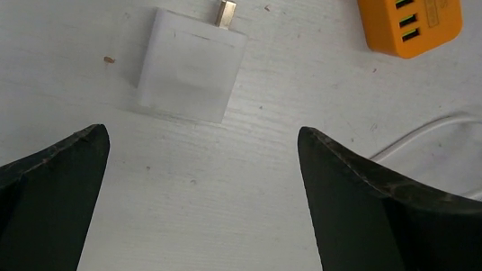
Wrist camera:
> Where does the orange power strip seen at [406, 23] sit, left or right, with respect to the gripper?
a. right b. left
a.
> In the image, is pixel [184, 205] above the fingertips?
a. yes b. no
b.
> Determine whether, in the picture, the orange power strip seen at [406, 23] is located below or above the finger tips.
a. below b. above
b.
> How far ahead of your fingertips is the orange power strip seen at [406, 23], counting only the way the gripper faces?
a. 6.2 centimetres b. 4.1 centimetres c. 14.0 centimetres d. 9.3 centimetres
d.
